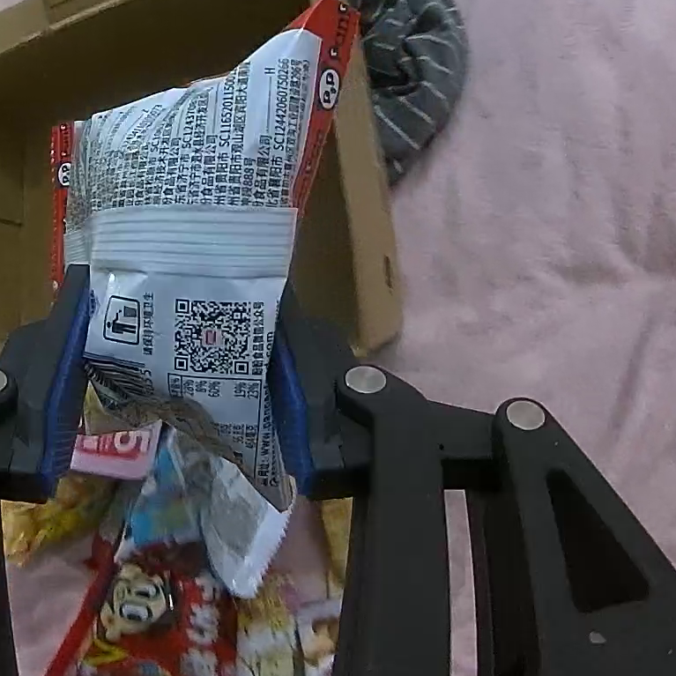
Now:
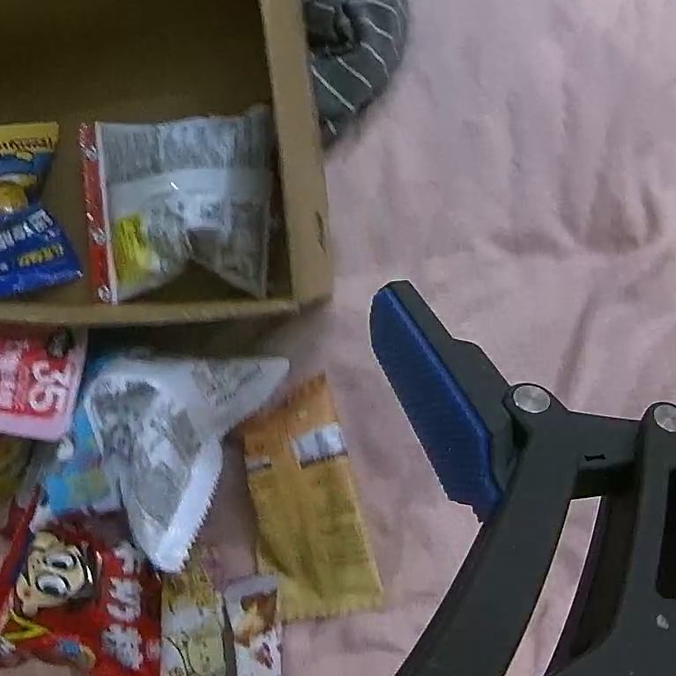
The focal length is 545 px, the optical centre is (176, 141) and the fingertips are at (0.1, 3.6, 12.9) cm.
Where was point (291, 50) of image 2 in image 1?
[353, 96]
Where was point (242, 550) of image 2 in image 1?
[315, 576]
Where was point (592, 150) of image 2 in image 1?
[648, 173]
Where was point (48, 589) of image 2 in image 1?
[130, 616]
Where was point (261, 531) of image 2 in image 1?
[333, 558]
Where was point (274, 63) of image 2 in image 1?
[336, 111]
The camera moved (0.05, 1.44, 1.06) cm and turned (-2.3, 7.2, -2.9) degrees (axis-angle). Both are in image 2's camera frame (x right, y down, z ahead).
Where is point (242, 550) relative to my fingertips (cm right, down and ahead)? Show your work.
In image 1: (315, 576)
Lens distortion: too large to triangulate
Depth by eye ~ 19.6 cm
Right of the camera ~ 3.0 cm
Down from the camera ~ 18.7 cm
Offset = (right, down, depth) - fingertips = (3.0, 18.7, 19.6) - (0.1, 3.6, 12.9) = (2.9, 15.1, 6.7) cm
Is that point where the fingertips would close? no
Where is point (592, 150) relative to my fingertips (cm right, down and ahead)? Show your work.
In image 1: (648, 173)
Lens distortion: too large to triangulate
Depth by eye ~ 22.3 cm
Right of the camera ~ 21.7 cm
Down from the camera ~ 0.4 cm
Offset = (right, down, depth) - fingertips = (21.7, 0.4, 22.3) - (0.1, 3.6, 12.9) = (21.6, -3.2, 9.4) cm
Is that point where the fingertips would close? no
